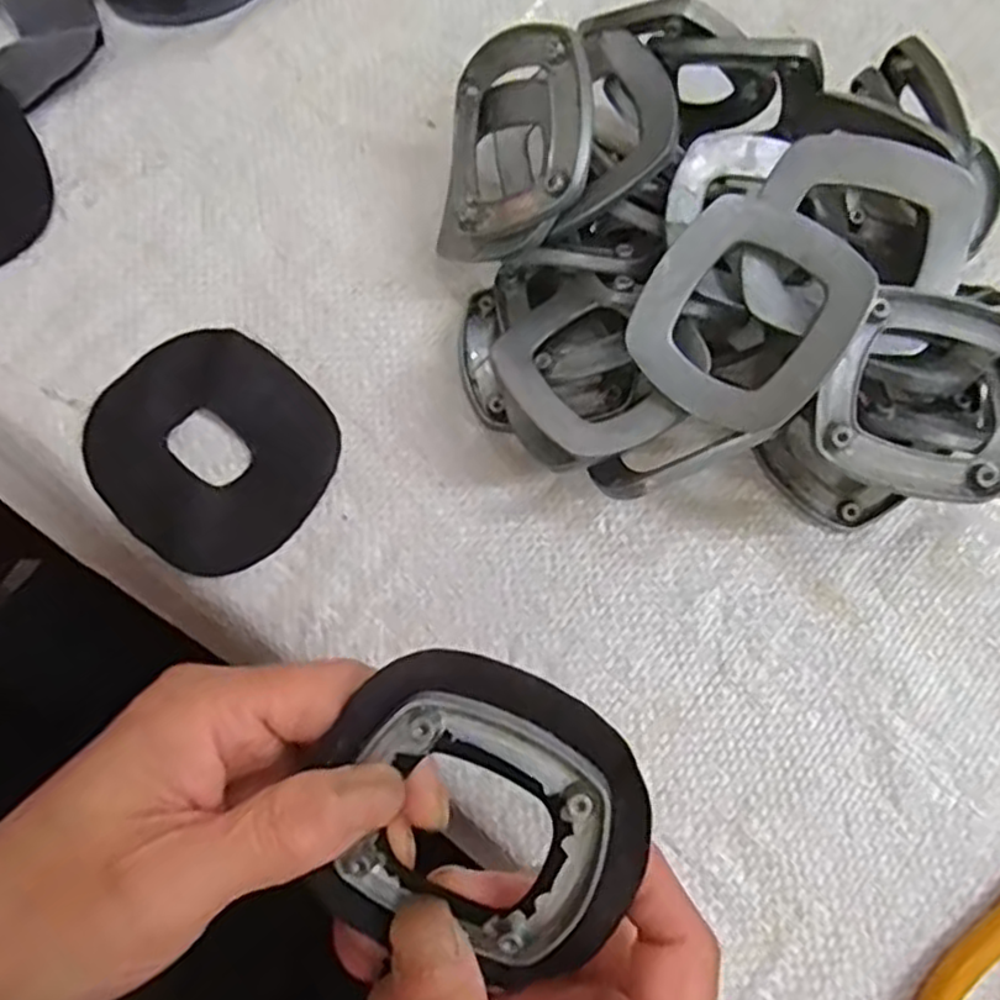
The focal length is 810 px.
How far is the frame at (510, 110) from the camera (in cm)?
26.4
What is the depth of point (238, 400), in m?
0.276
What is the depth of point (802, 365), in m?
0.227
